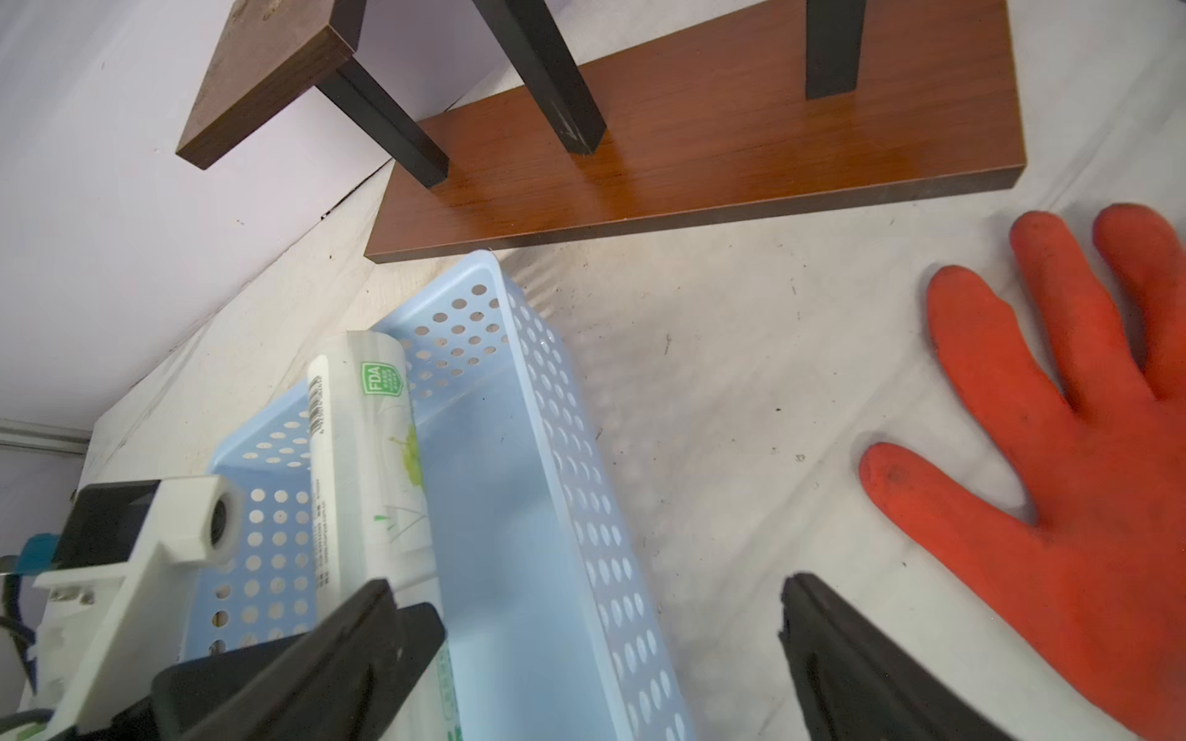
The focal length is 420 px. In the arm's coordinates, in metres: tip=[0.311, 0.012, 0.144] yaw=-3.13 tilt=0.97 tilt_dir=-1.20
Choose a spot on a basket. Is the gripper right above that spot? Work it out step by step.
Basket: pixel (562, 662)
Spot straight below the gripper: (712, 580)
Offset right in the image ≈ -0.082 m
Offset up in the image ≈ -0.038 m
Image right, in the arm's axes = (cos(yaw), sin(yaw)) = (cos(-3.13), sin(-3.13)) = (-1.000, -0.012)
Image up, in the arm's axes = (-sin(yaw), cos(yaw)) = (0.012, -1.000)
Move = offset right * image right + offset up * image up = -0.082 * (-1.000, -0.012) + (-0.038) * (0.012, -1.000) = (0.082, 0.039) m
Goal = tip + move = (0.311, 0.012) + (0.082, 0.039) = (0.393, 0.051) m
Distance to move = sqrt(0.082^2 + 0.039^2) = 0.091 m
Lined up (within 0.02 m)? 0.091 >= 0.02, so no
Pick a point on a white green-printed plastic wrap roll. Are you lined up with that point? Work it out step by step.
White green-printed plastic wrap roll: pixel (372, 536)
Spot straight below the gripper: (712, 580)
Offset right in the image ≈ -0.118 m
Offset up in the image ≈ 0.015 m
Image right, in the arm's axes = (cos(yaw), sin(yaw)) = (cos(-3.13), sin(-3.13)) = (-1.000, -0.012)
Image up, in the arm's axes = (-sin(yaw), cos(yaw)) = (0.012, -1.000)
Move = offset right * image right + offset up * image up = -0.118 * (-1.000, -0.012) + 0.015 * (0.012, -1.000) = (0.118, -0.014) m
Goal = tip + move = (0.311, 0.012) + (0.118, -0.014) = (0.429, -0.002) m
Distance to move = sqrt(0.118^2 + (-0.014)^2) = 0.119 m
Lined up (within 0.02 m)? 0.119 >= 0.02, so no
